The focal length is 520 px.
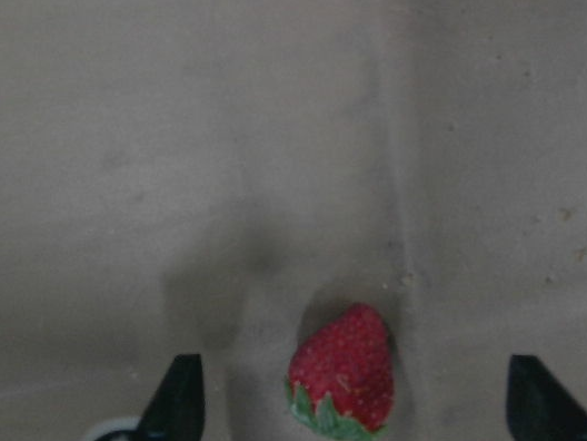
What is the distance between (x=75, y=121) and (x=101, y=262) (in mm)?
40

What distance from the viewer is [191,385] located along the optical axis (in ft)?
0.42

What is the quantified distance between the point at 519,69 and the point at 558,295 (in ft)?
0.23

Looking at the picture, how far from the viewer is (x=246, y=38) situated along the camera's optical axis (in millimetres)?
138

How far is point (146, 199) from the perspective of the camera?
0.15 m

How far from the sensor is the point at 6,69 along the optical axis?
0.14m

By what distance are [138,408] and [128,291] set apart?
38mm

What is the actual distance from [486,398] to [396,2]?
125 millimetres

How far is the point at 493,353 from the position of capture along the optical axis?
164mm

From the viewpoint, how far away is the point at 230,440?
167mm

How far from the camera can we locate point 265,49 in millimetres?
139

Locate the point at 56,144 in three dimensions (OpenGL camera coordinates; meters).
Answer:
(-0.065, 0.021, -0.143)

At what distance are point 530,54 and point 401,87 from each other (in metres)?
0.04

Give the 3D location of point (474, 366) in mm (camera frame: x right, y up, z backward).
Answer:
(57, -46, -165)

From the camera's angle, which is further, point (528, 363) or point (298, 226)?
point (298, 226)

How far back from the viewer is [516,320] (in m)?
0.16

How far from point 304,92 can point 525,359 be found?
8.9cm

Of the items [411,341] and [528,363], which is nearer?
[528,363]

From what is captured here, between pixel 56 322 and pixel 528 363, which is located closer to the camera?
pixel 528 363

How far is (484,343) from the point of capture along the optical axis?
0.536 ft

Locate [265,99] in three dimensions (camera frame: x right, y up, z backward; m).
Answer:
(-0.008, 0.033, -0.142)
